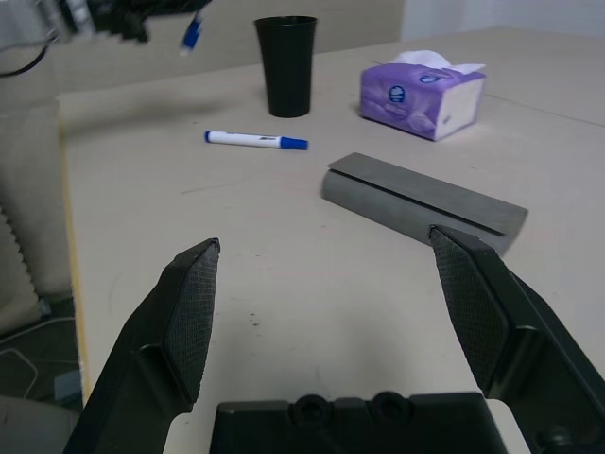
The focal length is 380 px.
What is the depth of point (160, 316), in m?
0.088
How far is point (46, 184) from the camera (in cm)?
107.9
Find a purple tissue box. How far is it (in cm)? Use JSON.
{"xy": [429, 103], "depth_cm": 42.4}
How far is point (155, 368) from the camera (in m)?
0.083
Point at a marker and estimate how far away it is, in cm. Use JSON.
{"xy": [280, 142], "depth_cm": 43.6}
